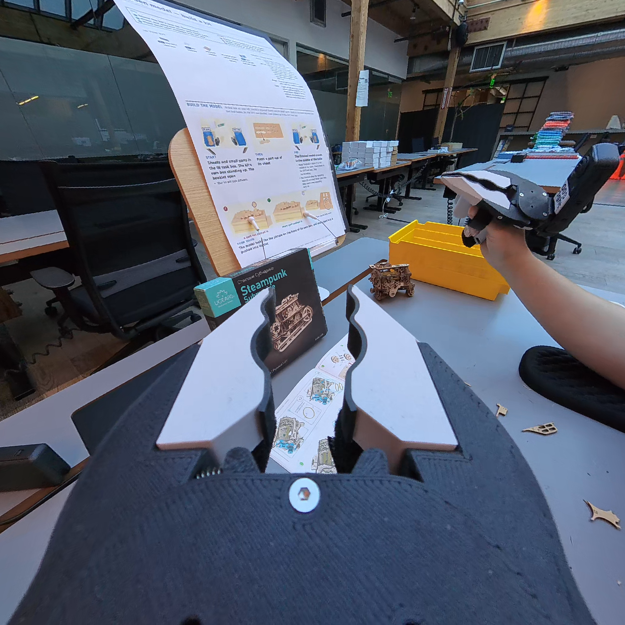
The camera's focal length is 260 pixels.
Query: Which is nearest the camera out of point (x=232, y=90) and point (x=13, y=590)? Format: JSON
Result: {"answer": "point (x=13, y=590)"}
Query: Which is further into the scene, point (x=453, y=377) or point (x=573, y=419)? Format: JSON
Result: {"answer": "point (x=573, y=419)"}
Query: camera to point (x=160, y=25) distance pls
Measure in inches. Format: JSON
Result: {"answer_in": 14.5}
Query: How far is point (x=111, y=394) from where the picture was taken in inches? Format: JSON
Result: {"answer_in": 16.1}
Query: Estimate depth: point (x=249, y=231). Measure in inches. Format: JSON
Result: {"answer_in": 16.9}
